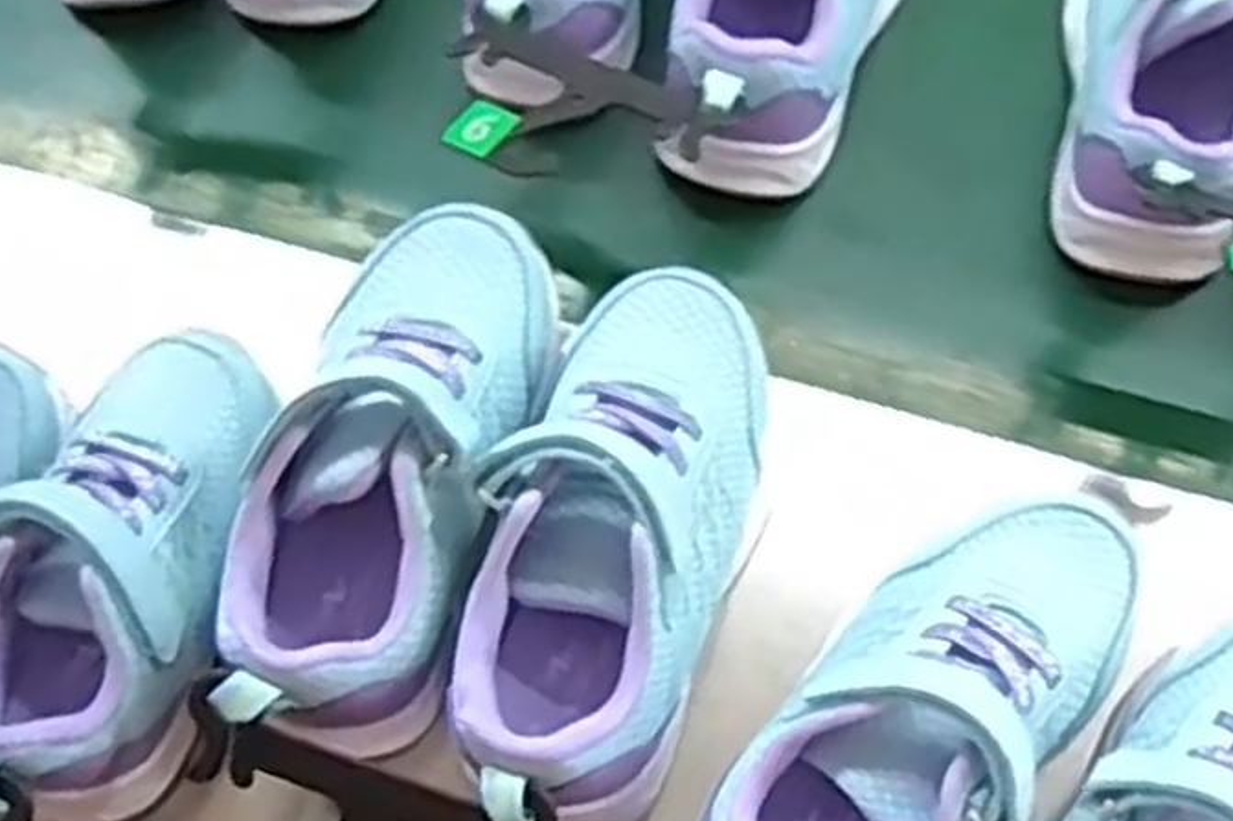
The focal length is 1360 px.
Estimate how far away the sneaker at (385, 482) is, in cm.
41.4
